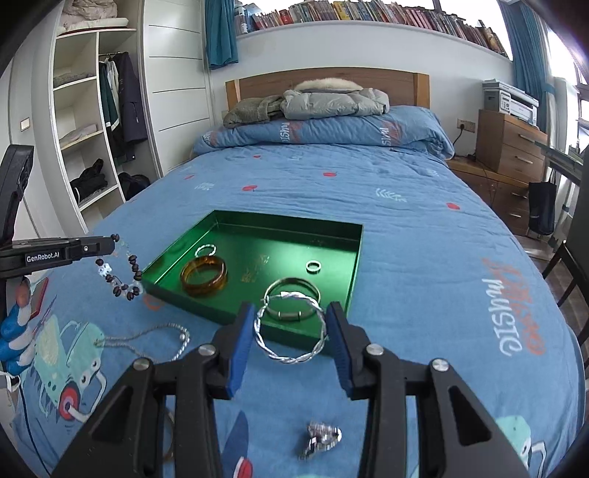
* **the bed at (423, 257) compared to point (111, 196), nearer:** the bed at (423, 257)
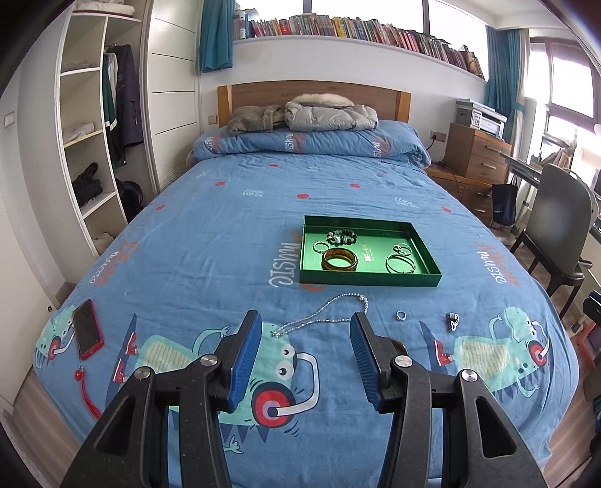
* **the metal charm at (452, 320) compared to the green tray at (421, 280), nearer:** the metal charm
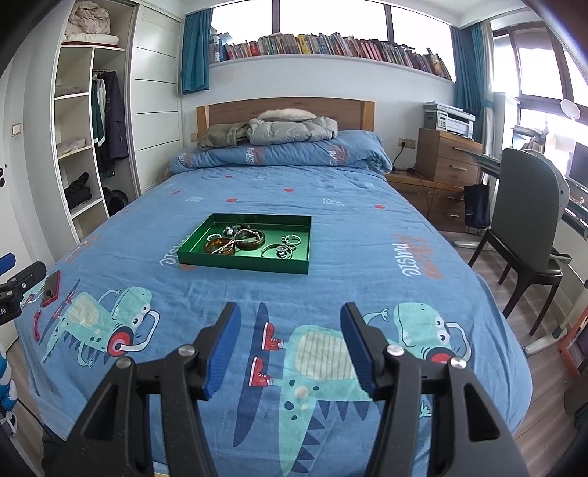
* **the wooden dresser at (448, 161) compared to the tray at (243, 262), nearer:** the tray
